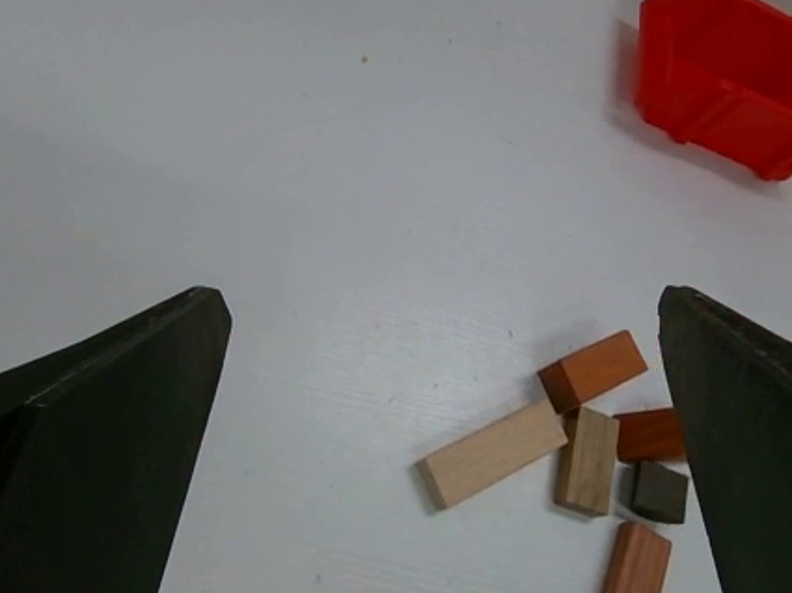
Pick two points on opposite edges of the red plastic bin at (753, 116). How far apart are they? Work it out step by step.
Real span ~ 13.3 cm
Edges: (713, 151), (783, 13)
Span in the image = sqrt((783 - 713)**2 + (151 - 13)**2) = 155 px
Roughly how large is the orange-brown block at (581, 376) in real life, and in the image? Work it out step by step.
Real span ~ 6.5 cm
Edges: (547, 394), (637, 349)
Span in the image = sqrt((637 - 547)**2 + (394 - 349)**2) = 101 px
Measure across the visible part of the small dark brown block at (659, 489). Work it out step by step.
Real span ~ 3.3 cm
Edges: (656, 520), (663, 465)
Span in the image = sqrt((663 - 656)**2 + (520 - 465)**2) = 55 px
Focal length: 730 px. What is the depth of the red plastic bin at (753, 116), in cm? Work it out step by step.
Depth = focal length * real span / span in the image = 730 * 13.3 / 155 = 62.6 cm
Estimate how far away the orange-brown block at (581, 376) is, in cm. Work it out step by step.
Depth = focal length * real span / span in the image = 730 * 6.5 / 101 = 47.0 cm
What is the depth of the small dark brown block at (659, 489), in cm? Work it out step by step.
Depth = focal length * real span / span in the image = 730 * 3.3 / 55 = 43.8 cm
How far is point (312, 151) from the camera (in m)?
0.471
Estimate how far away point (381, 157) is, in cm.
49.0
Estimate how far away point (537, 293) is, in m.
0.492
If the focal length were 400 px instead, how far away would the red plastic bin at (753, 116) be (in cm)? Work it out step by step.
Depth = focal length * real span / span in the image = 400 * 13.3 / 155 = 34.3 cm
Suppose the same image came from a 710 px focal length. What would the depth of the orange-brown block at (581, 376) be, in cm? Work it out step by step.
Depth = focal length * real span / span in the image = 710 * 6.5 / 101 = 45.7 cm
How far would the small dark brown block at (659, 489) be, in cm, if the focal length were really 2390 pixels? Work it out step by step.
Depth = focal length * real span / span in the image = 2390 * 3.3 / 55 = 143.4 cm
